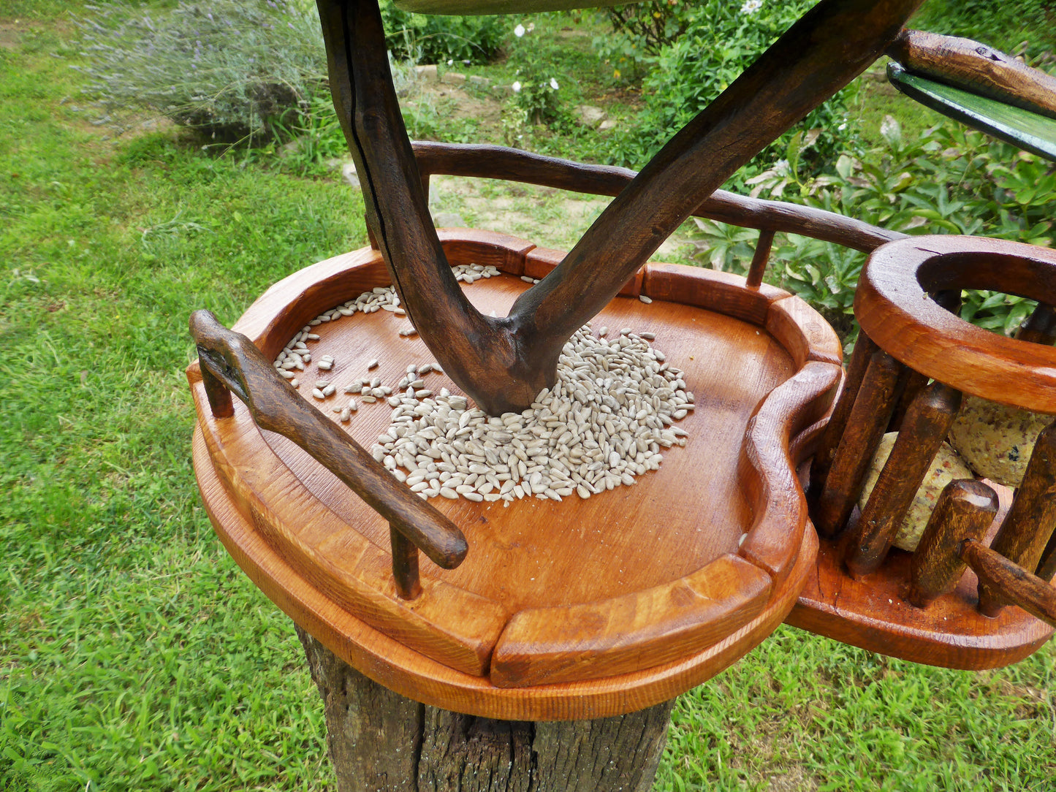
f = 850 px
Operator: Of the two, the dark wooden branch @ (619, 178) and the wooden peg @ (902, 476), which one is farther back?
Robot: dark wooden branch
Operator: What's the distance to the pile of sunflower seeds from the camera position? (Unit: centimeters) Leave out the unit.
Robot: 57.2
Operator: Let me know the depth of the wooden feeding tray. (Unit: centimeters) Leave out the unit.
Robot: 49.3
Operator: What is the depth value of the point at (892, 496)? (Unit: centimeters) Leave out the unit.
Robot: 45.6
Operator: Tell me the distance from the camera to the point at (506, 383). (Unit: centimeters) Leave out the unit.
Robot: 56.9
